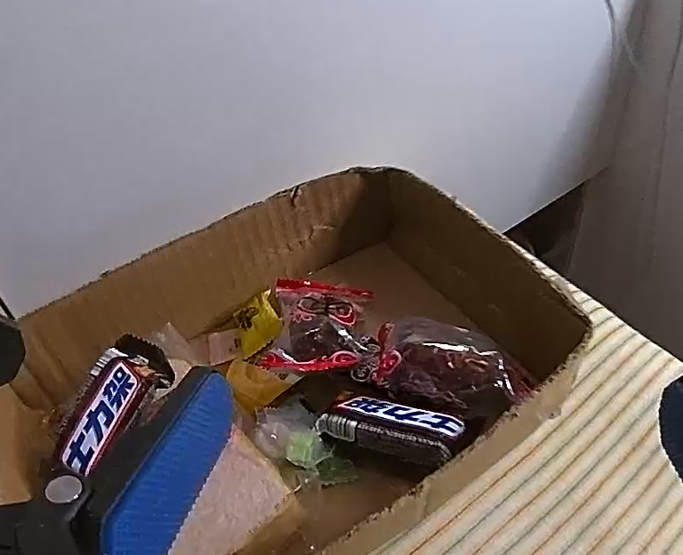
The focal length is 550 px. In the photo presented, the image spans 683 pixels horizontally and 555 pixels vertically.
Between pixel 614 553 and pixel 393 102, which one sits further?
pixel 393 102

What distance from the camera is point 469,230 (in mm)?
281

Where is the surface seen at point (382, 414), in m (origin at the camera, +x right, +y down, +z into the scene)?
(0.017, 0.061, 0.239)

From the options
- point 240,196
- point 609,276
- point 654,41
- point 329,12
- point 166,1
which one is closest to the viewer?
point 166,1

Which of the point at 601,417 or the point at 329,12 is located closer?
the point at 601,417

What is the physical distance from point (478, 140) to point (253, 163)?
0.209 metres

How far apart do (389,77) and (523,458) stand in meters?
0.251

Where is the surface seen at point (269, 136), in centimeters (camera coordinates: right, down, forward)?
(-4.5, -8.4, 32.3)

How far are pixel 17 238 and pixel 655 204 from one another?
2.075ft

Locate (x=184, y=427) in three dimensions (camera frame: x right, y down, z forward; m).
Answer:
(-0.030, 0.028, 0.097)

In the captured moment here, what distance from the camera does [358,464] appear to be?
249 millimetres

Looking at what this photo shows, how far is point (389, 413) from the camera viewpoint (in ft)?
0.785

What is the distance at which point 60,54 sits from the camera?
22.1 centimetres

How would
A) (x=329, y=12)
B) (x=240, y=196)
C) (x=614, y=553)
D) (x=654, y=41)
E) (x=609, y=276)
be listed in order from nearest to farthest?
(x=614, y=553), (x=329, y=12), (x=240, y=196), (x=654, y=41), (x=609, y=276)

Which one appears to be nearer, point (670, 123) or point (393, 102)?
point (393, 102)

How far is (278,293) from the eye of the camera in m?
0.309

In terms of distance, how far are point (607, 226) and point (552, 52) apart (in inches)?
12.15

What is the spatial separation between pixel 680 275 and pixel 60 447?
65.3 centimetres

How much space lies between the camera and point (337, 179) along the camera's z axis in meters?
0.315

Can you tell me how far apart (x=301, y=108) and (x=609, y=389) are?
242mm

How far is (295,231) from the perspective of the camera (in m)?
0.318

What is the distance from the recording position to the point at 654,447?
0.235 meters

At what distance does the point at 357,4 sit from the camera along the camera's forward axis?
0.298 metres
